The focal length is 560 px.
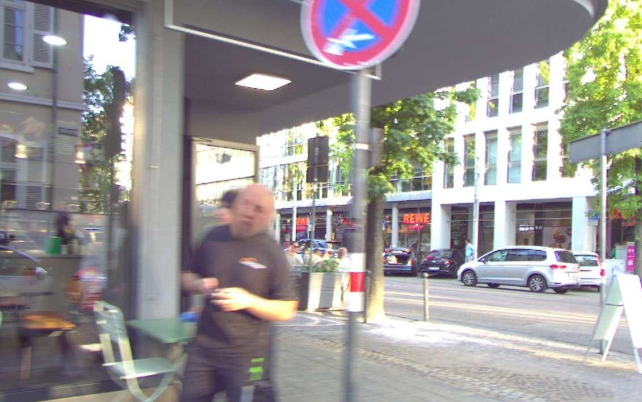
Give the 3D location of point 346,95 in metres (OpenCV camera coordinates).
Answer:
(0.12, -0.52, 2.96)

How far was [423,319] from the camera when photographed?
11.3m

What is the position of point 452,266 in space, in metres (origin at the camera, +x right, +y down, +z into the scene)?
(6.51, 3.22, 29.12)

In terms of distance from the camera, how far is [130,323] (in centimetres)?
405

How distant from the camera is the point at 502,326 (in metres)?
11.4

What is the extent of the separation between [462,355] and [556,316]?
6.39m

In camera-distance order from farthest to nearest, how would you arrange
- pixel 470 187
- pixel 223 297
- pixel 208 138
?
pixel 470 187 > pixel 208 138 > pixel 223 297

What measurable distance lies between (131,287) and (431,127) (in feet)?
25.1

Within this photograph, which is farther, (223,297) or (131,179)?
(131,179)

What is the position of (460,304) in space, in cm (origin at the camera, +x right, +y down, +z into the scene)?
(349, 255, 1469)

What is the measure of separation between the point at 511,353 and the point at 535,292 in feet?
40.5

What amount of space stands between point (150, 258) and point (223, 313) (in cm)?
189

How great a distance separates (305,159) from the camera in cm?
1220

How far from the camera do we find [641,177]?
2164 centimetres

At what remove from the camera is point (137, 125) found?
13.6ft

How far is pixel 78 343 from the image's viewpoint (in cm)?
752

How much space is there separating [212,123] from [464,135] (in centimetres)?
2752

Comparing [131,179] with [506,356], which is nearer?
[131,179]

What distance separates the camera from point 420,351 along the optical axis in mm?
7540

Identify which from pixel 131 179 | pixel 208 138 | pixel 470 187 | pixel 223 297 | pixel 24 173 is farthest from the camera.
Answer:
pixel 470 187

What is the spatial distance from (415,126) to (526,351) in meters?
4.76

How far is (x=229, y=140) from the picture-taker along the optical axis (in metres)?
7.29

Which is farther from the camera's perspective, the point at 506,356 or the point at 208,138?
the point at 506,356
